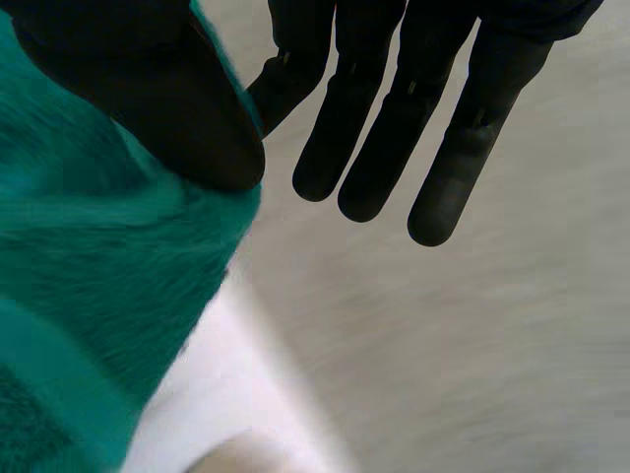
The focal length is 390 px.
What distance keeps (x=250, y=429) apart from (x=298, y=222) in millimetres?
277

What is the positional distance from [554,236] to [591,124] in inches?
5.43

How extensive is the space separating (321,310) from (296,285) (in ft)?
0.170

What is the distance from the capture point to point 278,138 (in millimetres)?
570

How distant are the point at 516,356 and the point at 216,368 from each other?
1.208 feet

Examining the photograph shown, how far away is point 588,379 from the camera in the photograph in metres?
0.448

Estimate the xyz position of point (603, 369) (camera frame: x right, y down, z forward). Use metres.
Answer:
(0.337, 0.156, 0.443)

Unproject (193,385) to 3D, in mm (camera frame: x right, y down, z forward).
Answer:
(-130, 167, 424)

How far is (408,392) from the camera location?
1.699 ft

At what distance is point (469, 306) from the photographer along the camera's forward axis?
1.605 feet

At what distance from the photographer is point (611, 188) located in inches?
17.66

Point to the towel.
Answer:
(88, 286)

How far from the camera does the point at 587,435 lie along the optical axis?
452mm

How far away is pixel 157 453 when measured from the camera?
343mm

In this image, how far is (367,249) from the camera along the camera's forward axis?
0.537 meters
